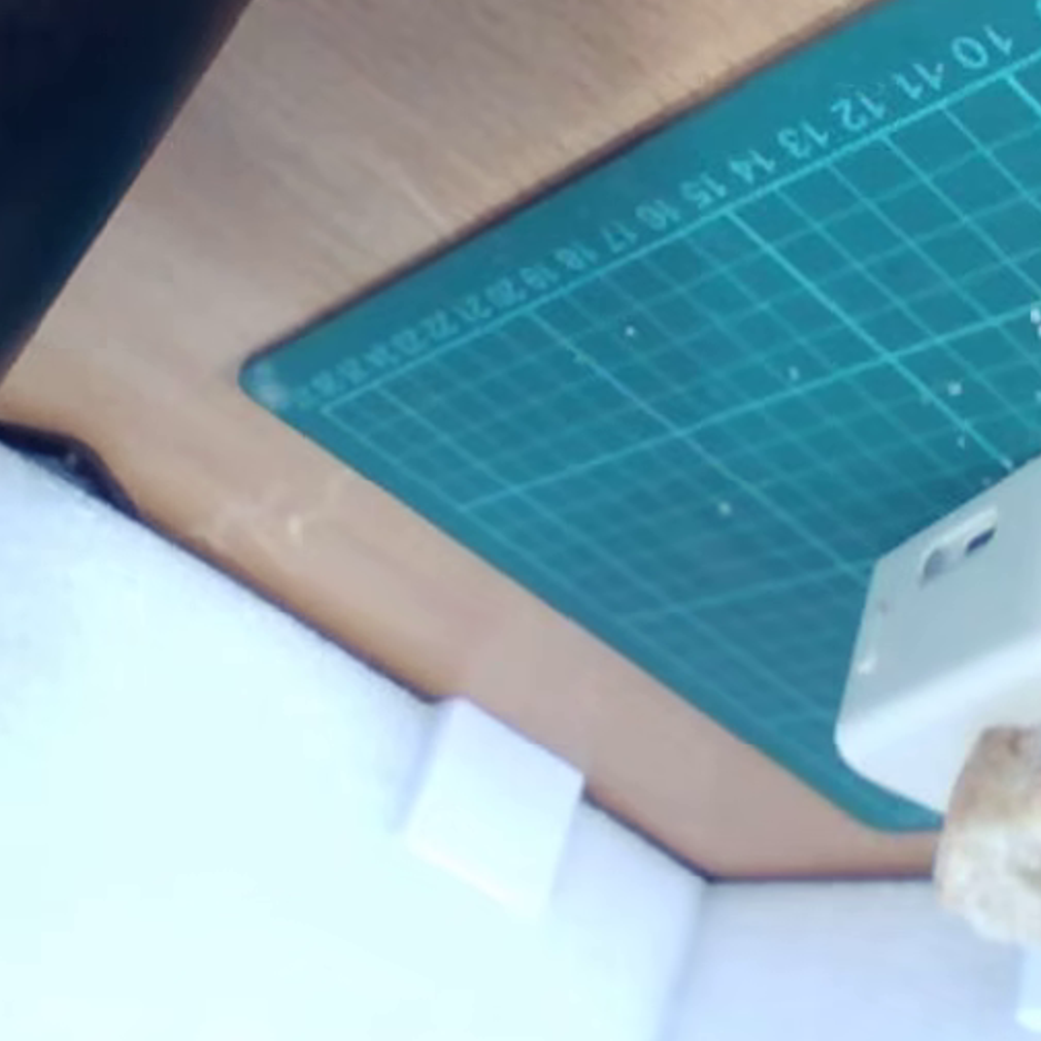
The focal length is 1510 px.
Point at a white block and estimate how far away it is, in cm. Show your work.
Pixel: (491, 815)
Endpoints: (453, 872), (527, 741)
Size in the image = √((527 − 453)² + (872 − 741)²) = 150 px
Actual size ≈ 6.5 cm
Distance = focal length × actual size ÷ size in the image = 1510 × 6.5 ÷ 150 = 65.4 cm
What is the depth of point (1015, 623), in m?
0.365
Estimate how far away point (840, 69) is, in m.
0.305
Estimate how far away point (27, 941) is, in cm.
55.1
